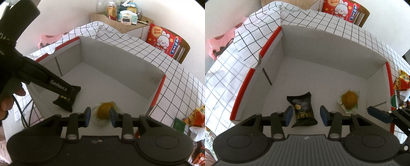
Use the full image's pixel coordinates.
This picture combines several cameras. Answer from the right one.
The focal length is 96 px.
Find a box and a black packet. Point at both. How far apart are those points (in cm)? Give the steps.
Box: at (320, 42), depth ≈ 20.3 cm
Black packet: at (302, 109), depth ≈ 18.6 cm
Gap in the image plane ≈ 15.2 cm
Depth gap = 20.3 - 18.6 = 1.7 cm
Distance = √(gap in the image plane² + depth gap²) = √(15.2² + 1.7²) = 15.3 cm
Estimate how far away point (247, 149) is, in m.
0.039
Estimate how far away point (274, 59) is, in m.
0.202
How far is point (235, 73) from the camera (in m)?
0.236
